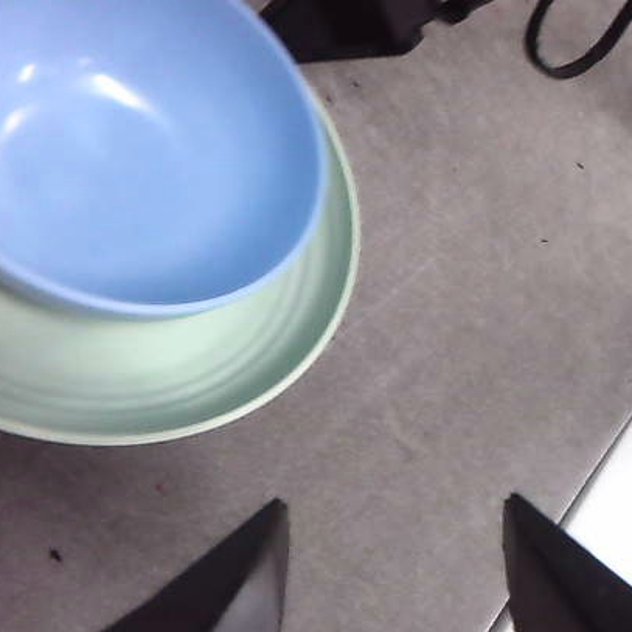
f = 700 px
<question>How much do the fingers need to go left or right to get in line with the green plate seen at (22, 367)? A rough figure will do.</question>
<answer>Left 13 cm.</answer>
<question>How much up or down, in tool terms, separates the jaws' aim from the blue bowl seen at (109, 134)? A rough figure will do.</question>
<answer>Up 5 cm.</answer>
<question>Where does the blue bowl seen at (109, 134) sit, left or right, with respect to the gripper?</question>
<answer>Left.</answer>
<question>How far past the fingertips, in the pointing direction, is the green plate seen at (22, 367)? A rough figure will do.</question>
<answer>Approximately 12 cm.</answer>
